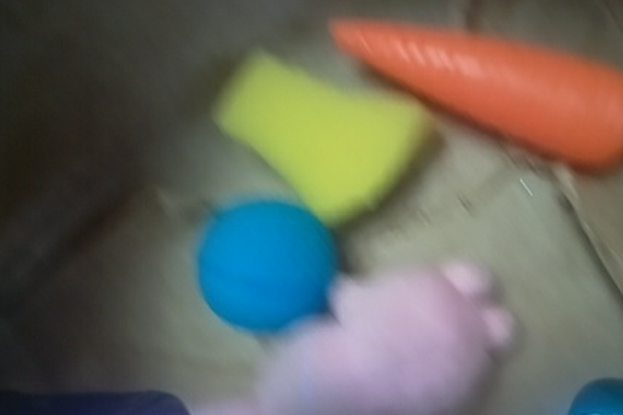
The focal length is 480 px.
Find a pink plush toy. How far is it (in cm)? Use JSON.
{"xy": [391, 358], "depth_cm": 12.5}
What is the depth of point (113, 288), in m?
0.169
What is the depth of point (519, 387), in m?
0.157
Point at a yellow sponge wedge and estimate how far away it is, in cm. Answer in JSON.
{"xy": [325, 132], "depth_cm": 14.2}
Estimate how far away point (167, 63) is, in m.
0.156
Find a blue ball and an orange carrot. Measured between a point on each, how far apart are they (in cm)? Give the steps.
Blue ball: at (266, 263), depth ≈ 13.1 cm
Orange carrot: at (508, 81), depth ≈ 13.7 cm
Gap in the image plane ≈ 8.5 cm
Depth gap = 13.7 - 13.1 = 0.6 cm
Distance = √(gap in the image plane² + depth gap²) = √(8.5² + 0.6²) = 8.5 cm
